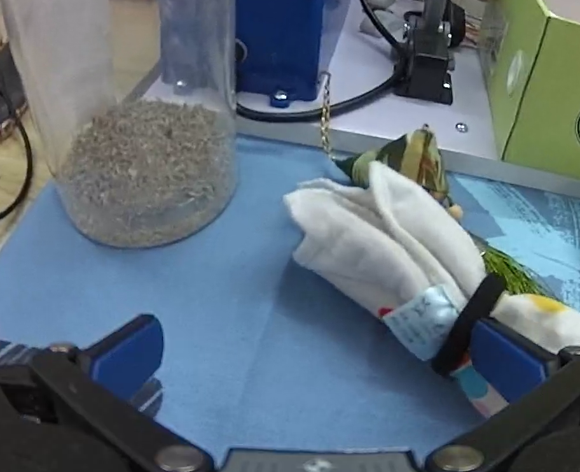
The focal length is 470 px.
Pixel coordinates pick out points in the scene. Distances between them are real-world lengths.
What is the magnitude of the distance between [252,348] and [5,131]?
22.8cm

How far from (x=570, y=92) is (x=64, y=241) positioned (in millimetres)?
262

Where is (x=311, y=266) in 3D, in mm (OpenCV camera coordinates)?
(8, 12, 183)

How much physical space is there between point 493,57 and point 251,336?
0.779 feet

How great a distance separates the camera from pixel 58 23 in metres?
0.131

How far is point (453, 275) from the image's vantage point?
0.161 metres

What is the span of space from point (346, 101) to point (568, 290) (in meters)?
0.159

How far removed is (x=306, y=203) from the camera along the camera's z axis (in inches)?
7.01

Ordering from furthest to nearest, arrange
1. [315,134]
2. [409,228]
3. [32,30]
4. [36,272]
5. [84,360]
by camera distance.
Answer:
[315,134] → [36,272] → [409,228] → [32,30] → [84,360]

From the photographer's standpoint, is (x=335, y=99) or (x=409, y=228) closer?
(x=409, y=228)

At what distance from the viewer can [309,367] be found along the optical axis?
178 millimetres

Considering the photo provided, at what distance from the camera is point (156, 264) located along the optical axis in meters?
0.209

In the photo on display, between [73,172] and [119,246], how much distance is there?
4.3 centimetres

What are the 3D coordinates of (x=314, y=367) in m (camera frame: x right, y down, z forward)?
(0.009, 0.051, 0.178)

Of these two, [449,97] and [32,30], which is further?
[449,97]

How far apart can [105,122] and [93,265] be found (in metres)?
0.073

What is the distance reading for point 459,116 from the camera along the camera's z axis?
26.9 cm

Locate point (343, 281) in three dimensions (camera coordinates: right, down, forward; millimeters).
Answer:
(21, 18, 181)

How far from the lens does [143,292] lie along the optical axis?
7.80 inches

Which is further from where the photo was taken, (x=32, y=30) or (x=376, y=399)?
(x=376, y=399)

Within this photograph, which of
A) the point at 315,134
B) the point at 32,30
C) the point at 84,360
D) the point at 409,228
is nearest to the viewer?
the point at 84,360

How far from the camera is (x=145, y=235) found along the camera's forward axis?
0.207 metres

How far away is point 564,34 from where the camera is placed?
179 millimetres
